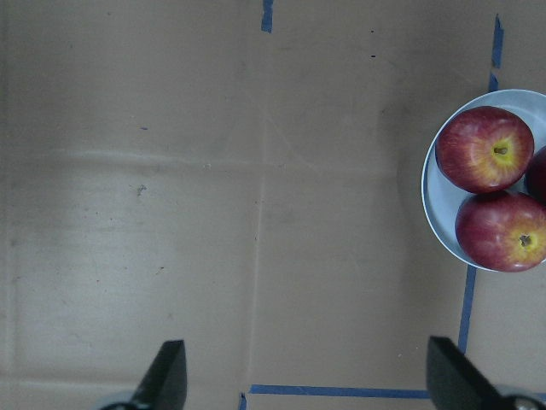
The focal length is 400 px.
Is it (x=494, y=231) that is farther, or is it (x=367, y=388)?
(x=367, y=388)

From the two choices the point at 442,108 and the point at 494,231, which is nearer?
the point at 494,231

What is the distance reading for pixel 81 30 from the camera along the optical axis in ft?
1.243

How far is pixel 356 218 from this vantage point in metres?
0.416

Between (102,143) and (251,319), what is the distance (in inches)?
9.30

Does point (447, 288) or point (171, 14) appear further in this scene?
point (447, 288)

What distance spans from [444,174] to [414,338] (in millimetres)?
184

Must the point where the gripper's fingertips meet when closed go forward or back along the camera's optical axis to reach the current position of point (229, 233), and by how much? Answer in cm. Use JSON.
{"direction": "forward", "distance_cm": 25.0}

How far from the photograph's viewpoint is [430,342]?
0.471ft

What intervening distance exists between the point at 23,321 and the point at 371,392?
379 millimetres

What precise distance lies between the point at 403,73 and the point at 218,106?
7.44 inches

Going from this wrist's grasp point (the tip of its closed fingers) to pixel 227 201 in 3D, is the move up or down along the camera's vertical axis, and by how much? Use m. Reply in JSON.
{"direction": "up", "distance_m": 0.063}

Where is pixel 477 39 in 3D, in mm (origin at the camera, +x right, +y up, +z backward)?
(206, 169, -400)

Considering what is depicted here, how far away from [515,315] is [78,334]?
1.555ft

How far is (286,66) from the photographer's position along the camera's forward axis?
39.4 cm

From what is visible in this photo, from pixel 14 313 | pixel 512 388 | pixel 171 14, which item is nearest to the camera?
pixel 171 14

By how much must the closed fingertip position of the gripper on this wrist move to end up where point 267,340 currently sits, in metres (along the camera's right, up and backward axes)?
(-0.019, -0.086, -0.266)

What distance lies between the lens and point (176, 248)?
16.10 inches

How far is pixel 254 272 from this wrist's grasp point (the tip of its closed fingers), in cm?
25.9

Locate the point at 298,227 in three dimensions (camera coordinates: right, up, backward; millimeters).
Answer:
(25, -22, -414)

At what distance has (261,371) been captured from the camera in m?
0.430

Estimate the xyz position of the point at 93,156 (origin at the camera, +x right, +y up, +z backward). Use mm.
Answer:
(-180, 49, -393)

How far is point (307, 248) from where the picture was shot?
417 mm

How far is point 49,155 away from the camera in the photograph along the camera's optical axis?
391 mm

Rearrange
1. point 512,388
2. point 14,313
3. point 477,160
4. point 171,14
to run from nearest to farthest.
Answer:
point 477,160 → point 171,14 → point 14,313 → point 512,388

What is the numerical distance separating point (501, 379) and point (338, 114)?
1.153ft

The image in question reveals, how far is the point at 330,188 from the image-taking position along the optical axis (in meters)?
0.411
